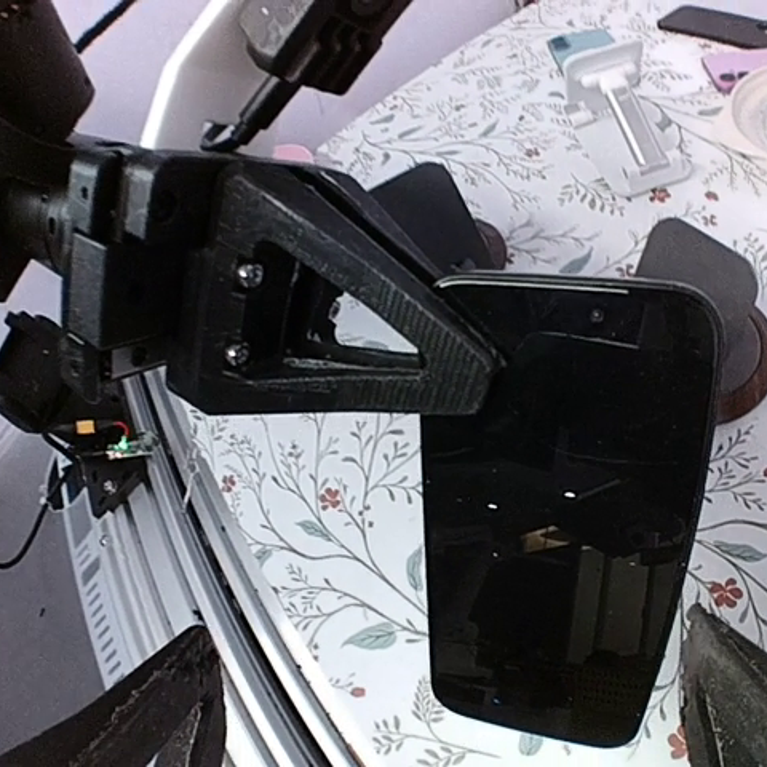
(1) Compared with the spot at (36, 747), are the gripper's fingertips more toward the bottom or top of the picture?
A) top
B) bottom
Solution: A
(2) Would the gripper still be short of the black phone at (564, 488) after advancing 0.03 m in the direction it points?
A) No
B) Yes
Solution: B
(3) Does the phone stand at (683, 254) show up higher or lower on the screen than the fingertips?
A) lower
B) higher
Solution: B
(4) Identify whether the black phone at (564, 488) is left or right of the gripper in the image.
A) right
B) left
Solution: A
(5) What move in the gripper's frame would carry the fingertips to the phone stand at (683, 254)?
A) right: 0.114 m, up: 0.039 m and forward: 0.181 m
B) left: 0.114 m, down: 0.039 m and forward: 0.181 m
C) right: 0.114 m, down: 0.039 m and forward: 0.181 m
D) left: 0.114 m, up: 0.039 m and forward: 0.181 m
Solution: A
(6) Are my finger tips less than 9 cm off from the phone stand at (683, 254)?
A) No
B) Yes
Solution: A
